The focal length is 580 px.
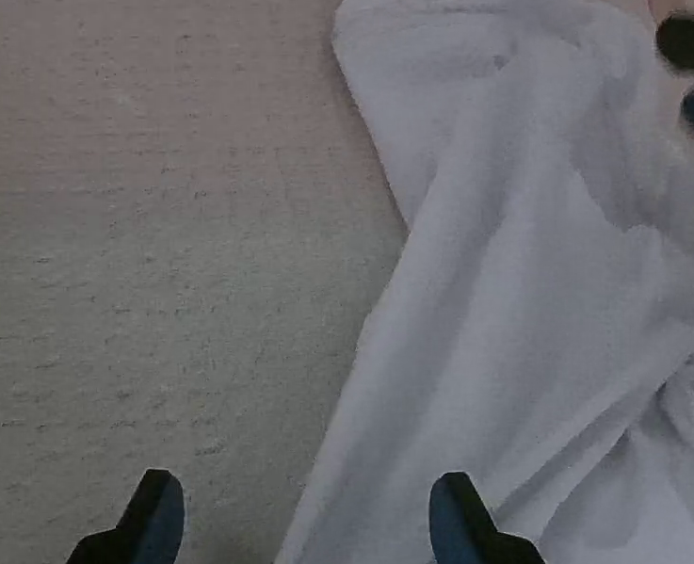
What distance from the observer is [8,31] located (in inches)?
6.81

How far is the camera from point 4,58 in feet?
0.557

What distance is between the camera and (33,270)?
14.7cm

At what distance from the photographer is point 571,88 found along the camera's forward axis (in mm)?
176

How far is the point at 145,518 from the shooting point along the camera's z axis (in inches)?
3.62

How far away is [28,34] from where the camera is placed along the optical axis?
17.5 centimetres

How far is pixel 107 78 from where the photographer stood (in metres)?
0.179

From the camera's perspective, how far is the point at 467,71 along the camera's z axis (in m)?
0.182
